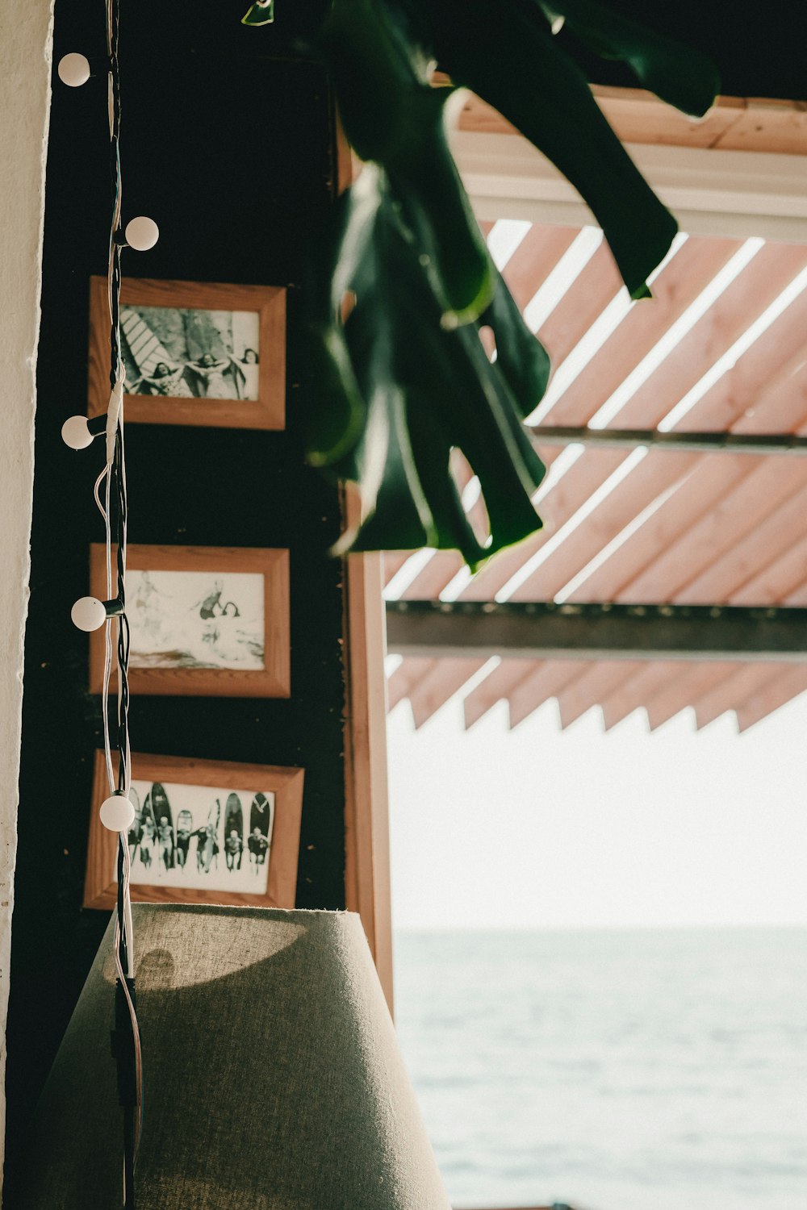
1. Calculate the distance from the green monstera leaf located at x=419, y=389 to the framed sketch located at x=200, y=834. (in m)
Roughly 0.81 metres
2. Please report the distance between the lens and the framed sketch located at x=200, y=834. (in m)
Roughly 1.79 metres
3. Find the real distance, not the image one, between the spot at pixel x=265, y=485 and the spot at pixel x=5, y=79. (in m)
Roughly 0.51 metres
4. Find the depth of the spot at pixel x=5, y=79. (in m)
Roughly 1.61 metres
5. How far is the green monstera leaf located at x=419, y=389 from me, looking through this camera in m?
Roughly 1.12 metres
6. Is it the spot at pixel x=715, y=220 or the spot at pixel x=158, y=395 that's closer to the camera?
The spot at pixel x=158, y=395
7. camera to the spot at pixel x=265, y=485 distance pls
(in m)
Roughly 1.87 metres
